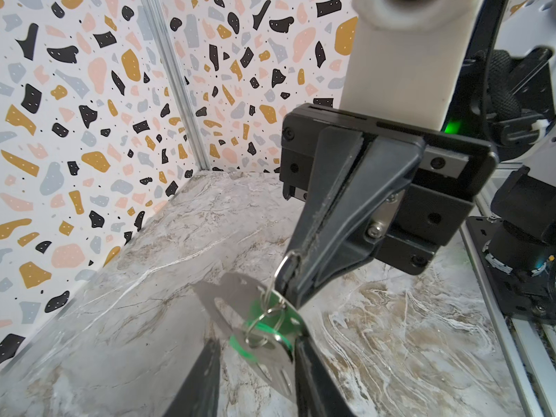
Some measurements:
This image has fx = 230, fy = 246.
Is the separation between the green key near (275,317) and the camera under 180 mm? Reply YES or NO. YES
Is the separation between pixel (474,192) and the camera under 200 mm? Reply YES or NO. YES
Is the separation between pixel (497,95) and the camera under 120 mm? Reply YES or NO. NO
